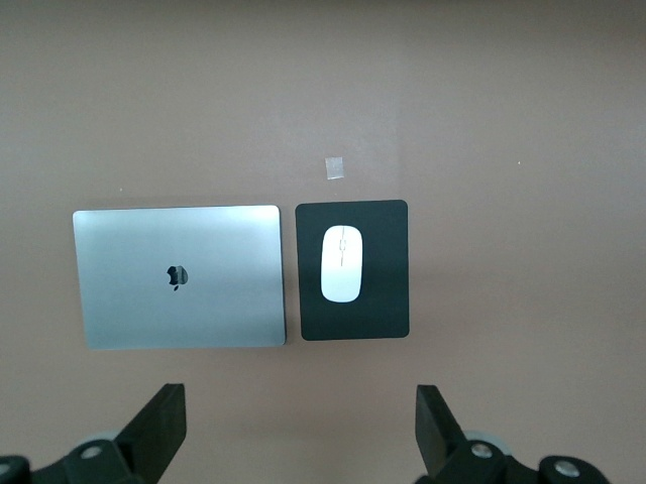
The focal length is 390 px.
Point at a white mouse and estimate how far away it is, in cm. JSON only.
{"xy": [341, 257], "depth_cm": 57.8}
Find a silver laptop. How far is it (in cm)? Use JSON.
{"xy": [174, 277], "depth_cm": 57.6}
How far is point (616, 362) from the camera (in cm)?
59.2
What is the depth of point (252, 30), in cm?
54.2
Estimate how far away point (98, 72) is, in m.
0.552
